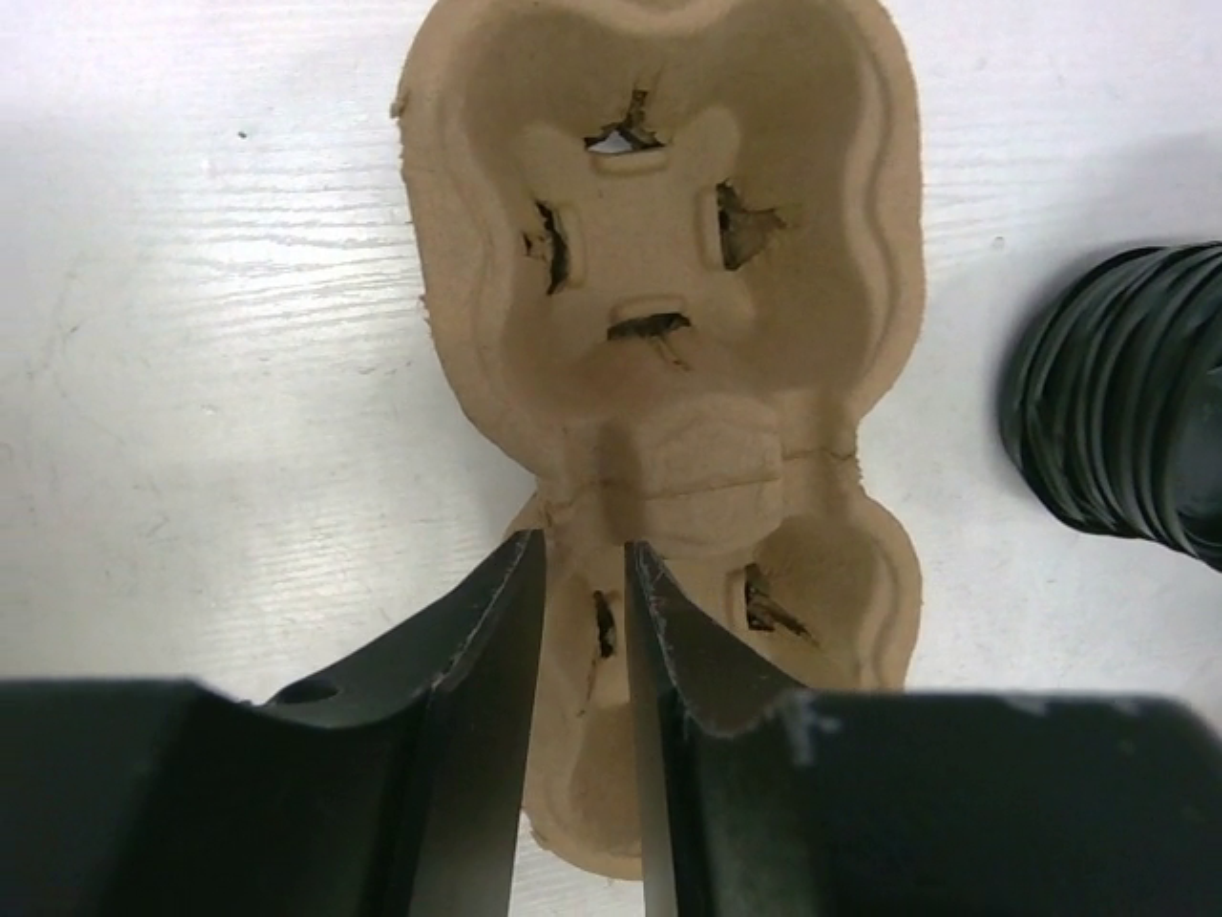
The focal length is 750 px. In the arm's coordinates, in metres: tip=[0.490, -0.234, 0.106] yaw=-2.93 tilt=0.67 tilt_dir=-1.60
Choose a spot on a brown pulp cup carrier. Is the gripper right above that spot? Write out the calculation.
Brown pulp cup carrier: at (663, 191)
Where the gripper would land: (570, 525)
Error right in the image ≈ 0.028 m
Error up in the image ≈ 0.075 m
Image right, in the arm's axes = (cos(yaw), sin(yaw)) = (cos(-2.93), sin(-2.93)) = (-0.978, -0.210)
Image up, in the arm's axes = (-sin(yaw), cos(yaw)) = (0.210, -0.978)
Move = error right × image right + error up × image up = 0.028 × (-0.978, -0.210) + 0.075 × (0.210, -0.978) = (-0.012, -0.079) m
Goal = tip + move = (0.490, -0.234) + (-0.012, -0.079) = (0.478, -0.313) m
Distance to move = √((-0.012)² + (-0.079)²) = 0.080 m
Lined up (within 0.02 m)? 0.080 ≥ 0.02, so no
